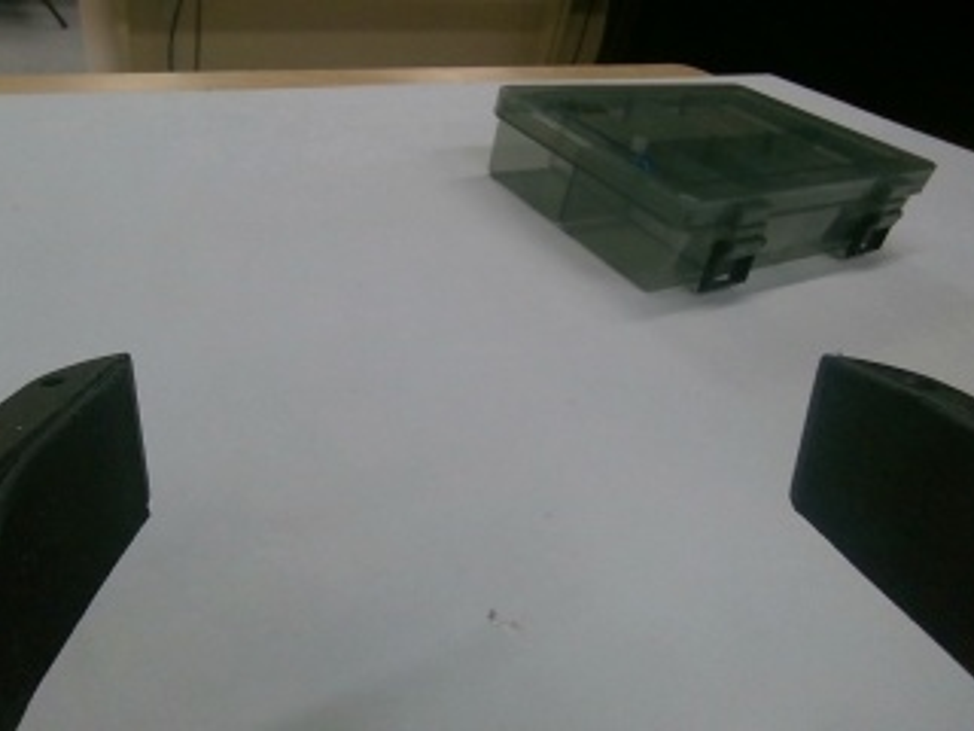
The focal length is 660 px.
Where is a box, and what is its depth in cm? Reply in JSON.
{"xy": [701, 181], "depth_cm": 27.5}
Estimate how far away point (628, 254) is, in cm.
29.4
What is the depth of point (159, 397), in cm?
19.9
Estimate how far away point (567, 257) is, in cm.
30.6
